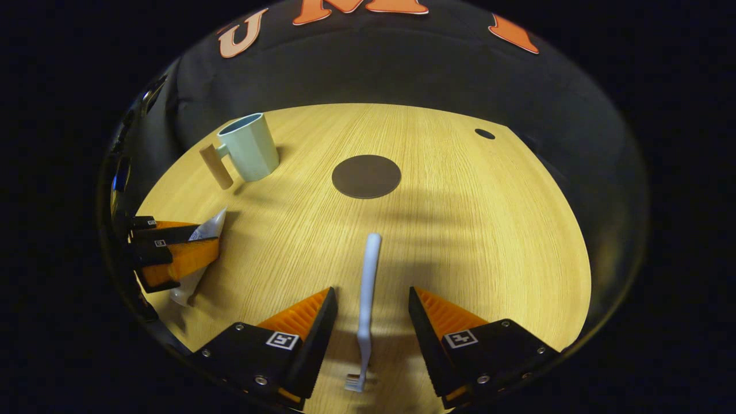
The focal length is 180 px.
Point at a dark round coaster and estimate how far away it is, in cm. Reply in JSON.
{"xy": [366, 176], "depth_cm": 23.5}
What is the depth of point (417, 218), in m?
0.193
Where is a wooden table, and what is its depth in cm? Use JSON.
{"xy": [460, 229], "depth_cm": 18.1}
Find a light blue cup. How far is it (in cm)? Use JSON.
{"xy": [252, 149], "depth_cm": 19.7}
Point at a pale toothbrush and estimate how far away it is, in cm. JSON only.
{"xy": [366, 281], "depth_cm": 14.7}
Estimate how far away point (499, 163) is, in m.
0.263
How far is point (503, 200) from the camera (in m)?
0.207
